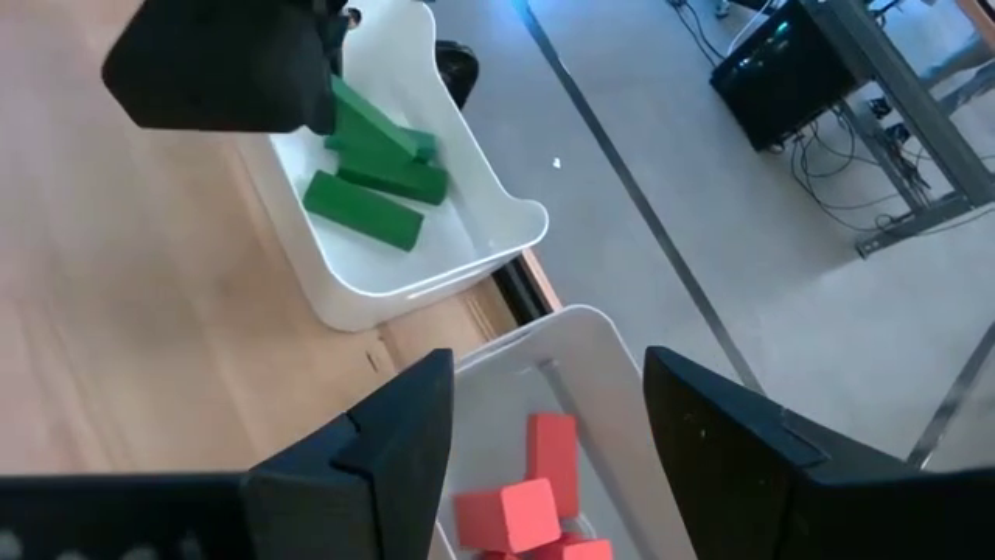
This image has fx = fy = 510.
The green block near (339, 201) — how wide is it in reality?
A) 3 centimetres
B) 6 centimetres
C) 4 centimetres
D) 8 centimetres
A

How long is the green block near (339, 201) physically?
A) 19 centimetres
B) 8 centimetres
C) 12 centimetres
B

What is the distance between the camera and the red block near (506, 515)?
A) 24 centimetres
B) 15 centimetres
A

